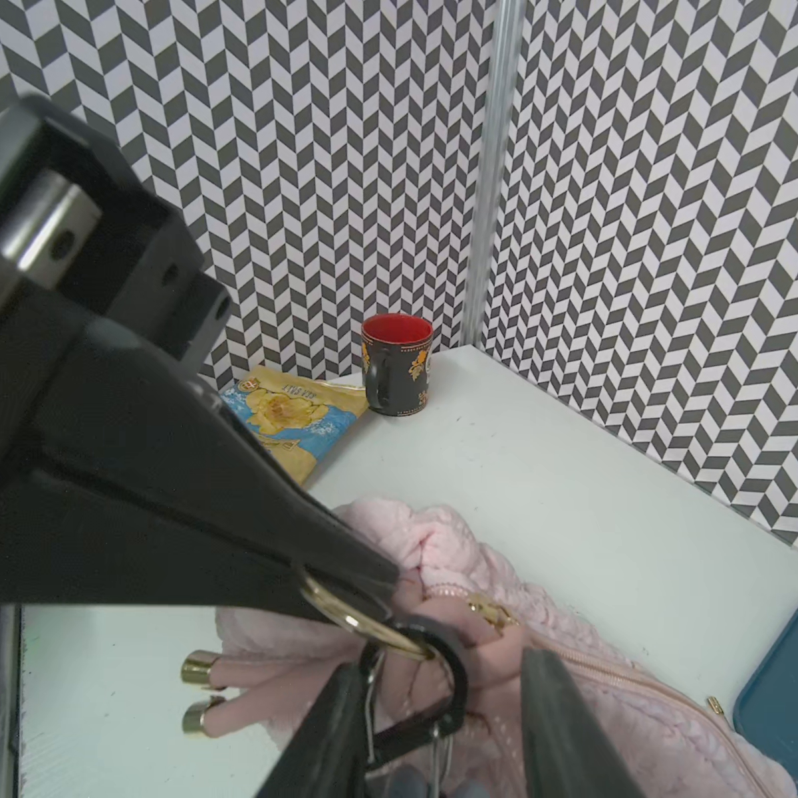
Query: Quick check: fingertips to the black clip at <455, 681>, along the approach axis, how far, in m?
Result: 0.010
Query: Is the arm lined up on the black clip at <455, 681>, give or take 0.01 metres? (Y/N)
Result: N
